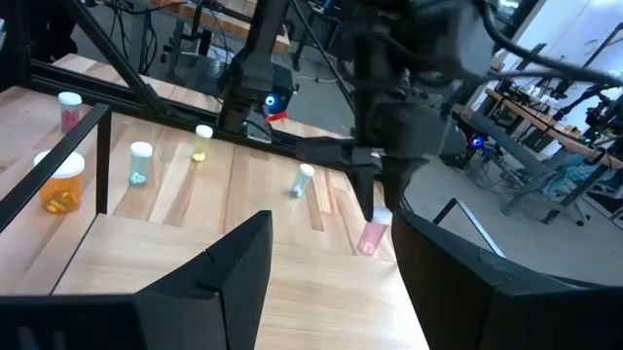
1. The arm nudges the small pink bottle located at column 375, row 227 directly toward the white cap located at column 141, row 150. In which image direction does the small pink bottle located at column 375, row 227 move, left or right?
left
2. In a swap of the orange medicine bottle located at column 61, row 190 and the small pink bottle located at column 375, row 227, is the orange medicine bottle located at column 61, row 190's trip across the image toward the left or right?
right
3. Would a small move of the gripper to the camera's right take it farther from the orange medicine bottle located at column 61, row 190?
yes
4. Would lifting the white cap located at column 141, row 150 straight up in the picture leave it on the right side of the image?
no
